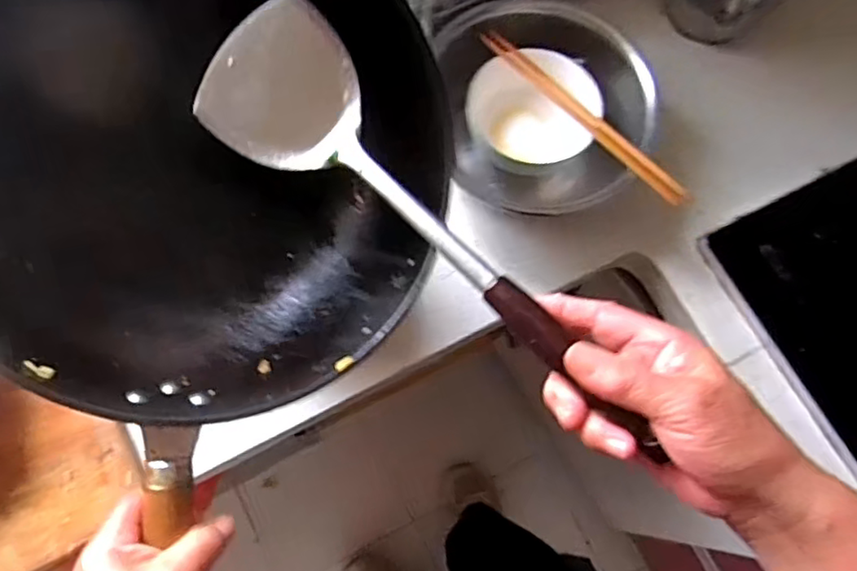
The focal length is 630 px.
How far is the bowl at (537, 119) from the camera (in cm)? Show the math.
Endpoints: (464, 106), (603, 106)
True span ≈ 14.1 cm
Span in pixels = 603 - 464 = 139 px
Distance = focal length × true span / span in pixels = 630 × 14.1 / 139 = 63.9 cm
